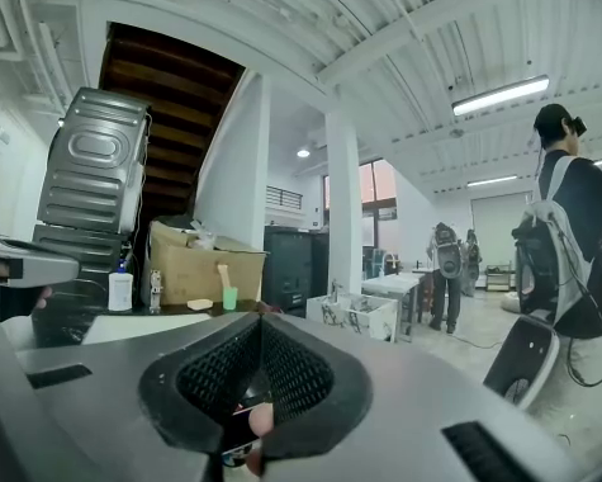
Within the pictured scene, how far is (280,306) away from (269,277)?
0.258 m

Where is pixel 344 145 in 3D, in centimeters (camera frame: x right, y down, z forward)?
(45.6, -93.5, 178.6)

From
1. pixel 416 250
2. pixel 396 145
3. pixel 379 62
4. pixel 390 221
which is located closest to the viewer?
pixel 379 62

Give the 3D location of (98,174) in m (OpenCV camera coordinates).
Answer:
(-1.055, -0.330, 0.626)

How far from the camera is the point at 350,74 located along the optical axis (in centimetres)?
142.9

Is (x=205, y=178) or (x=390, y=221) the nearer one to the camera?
(x=205, y=178)

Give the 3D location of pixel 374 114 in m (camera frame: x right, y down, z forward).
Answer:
(1.066, -1.661, 2.274)

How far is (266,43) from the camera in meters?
1.167

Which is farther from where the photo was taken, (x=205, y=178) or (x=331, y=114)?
(x=205, y=178)

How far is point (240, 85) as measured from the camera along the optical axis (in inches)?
65.72

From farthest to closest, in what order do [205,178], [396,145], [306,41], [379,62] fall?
[396,145] > [205,178] > [379,62] > [306,41]

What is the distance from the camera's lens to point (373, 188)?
7.506 m

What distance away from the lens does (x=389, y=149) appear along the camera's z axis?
2.963 m

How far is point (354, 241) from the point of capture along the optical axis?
175.2cm

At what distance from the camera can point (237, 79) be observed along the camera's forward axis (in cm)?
137.8

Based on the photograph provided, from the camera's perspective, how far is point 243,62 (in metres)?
1.171

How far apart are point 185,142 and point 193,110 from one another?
0.361 meters

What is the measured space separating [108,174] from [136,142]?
0.253 meters

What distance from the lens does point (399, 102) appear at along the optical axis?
1995mm

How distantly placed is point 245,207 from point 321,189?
7799mm

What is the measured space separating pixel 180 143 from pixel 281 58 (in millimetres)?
1387

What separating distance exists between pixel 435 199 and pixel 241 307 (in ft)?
22.190
